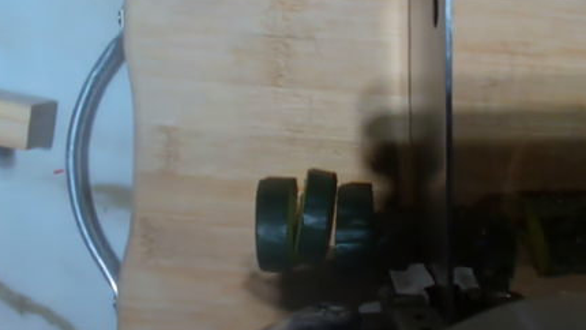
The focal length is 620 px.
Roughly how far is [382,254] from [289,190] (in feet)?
0.14

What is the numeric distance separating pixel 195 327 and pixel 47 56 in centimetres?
13.3

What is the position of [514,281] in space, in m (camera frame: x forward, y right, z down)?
(0.253, 0.092, 0.048)

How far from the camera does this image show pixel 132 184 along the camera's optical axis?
0.863 ft

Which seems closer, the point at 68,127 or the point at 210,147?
the point at 210,147

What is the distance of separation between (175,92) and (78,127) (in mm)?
52

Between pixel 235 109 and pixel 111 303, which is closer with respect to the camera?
pixel 235 109

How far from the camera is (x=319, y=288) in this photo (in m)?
0.26

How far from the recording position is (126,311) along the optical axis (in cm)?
27.2

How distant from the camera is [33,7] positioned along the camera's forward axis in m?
0.27

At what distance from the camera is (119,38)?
0.26 m

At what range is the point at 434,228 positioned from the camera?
0.17 meters

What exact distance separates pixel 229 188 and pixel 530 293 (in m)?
0.13

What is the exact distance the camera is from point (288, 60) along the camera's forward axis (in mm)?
245

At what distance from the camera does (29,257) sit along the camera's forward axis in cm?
29.0

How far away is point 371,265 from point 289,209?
1.43 inches

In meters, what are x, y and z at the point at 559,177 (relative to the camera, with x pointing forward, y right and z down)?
(0.245, 0.108, 0.005)

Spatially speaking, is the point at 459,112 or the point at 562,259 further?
the point at 459,112

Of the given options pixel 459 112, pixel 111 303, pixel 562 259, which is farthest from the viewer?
pixel 111 303

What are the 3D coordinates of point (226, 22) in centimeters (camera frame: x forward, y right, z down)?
(24.5, -2.6, -5.6)

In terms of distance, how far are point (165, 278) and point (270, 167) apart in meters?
0.07

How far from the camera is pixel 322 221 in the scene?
22.4 centimetres

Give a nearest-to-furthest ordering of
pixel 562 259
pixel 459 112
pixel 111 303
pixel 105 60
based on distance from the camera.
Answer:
pixel 562 259
pixel 459 112
pixel 105 60
pixel 111 303
